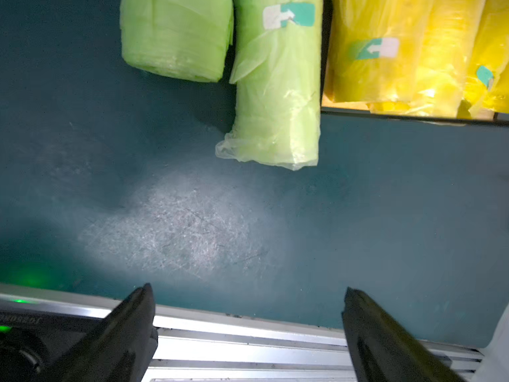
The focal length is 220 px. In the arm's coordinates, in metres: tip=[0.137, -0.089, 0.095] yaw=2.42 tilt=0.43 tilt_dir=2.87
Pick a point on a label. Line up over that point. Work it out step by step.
Label: at (298, 13)
Going straight down, the gripper lands at: (205, 211)
Offset right in the image ≈ 0.043 m
Offset up in the image ≈ 0.116 m
Image right, in the arm's axes = (cos(yaw), sin(yaw)) = (cos(2.42), sin(2.42)) = (-0.751, 0.661)
Image up, in the arm's axes = (-sin(yaw), cos(yaw)) = (-0.661, -0.751)
Move = offset right × image right + offset up × image up = 0.043 × (-0.751, 0.661) + 0.116 × (-0.661, -0.751) = (-0.109, -0.059) m
Goal = tip + move = (0.137, -0.089) + (-0.109, -0.059) = (0.028, -0.148) m
Distance to move = √((-0.109)² + (-0.059)²) = 0.124 m
Already lined up (within 0.02 m)? 0.124 ≥ 0.02, so no
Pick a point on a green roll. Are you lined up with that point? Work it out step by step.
Green roll: at (274, 136)
Going straight down, the gripper lands at: (205, 211)
Offset right in the image ≈ 0.033 m
Offset up in the image ≈ 0.060 m
Image right, in the arm's axes = (cos(yaw), sin(yaw)) = (cos(2.42), sin(2.42)) = (-0.751, 0.661)
Image up, in the arm's axes = (-sin(yaw), cos(yaw)) = (-0.661, -0.751)
Move = offset right × image right + offset up × image up = 0.033 × (-0.751, 0.661) + 0.060 × (-0.661, -0.751) = (-0.064, -0.023) m
Goal = tip + move = (0.137, -0.089) + (-0.064, -0.023) = (0.073, -0.112) m
Distance to move = √((-0.064)² + (-0.023)²) = 0.068 m
Lined up (within 0.02 m)? 0.068 ≥ 0.02, so no
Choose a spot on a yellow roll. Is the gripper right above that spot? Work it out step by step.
Yellow roll: at (380, 13)
Going straight down, the gripper lands at: (205, 211)
Offset right in the image ≈ 0.091 m
Offset up in the image ≈ 0.120 m
Image right, in the arm's axes = (cos(yaw), sin(yaw)) = (cos(2.42), sin(2.42)) = (-0.751, 0.661)
Image up, in the arm's axes = (-sin(yaw), cos(yaw)) = (-0.661, -0.751)
Move = offset right × image right + offset up × image up = 0.091 × (-0.751, 0.661) + 0.120 × (-0.661, -0.751) = (-0.148, -0.030) m
Goal = tip + move = (0.137, -0.089) + (-0.148, -0.030) = (-0.011, -0.119) m
Distance to move = √((-0.148)² + (-0.030)²) = 0.151 m
Lined up (within 0.02 m)? 0.151 ≥ 0.02, so no
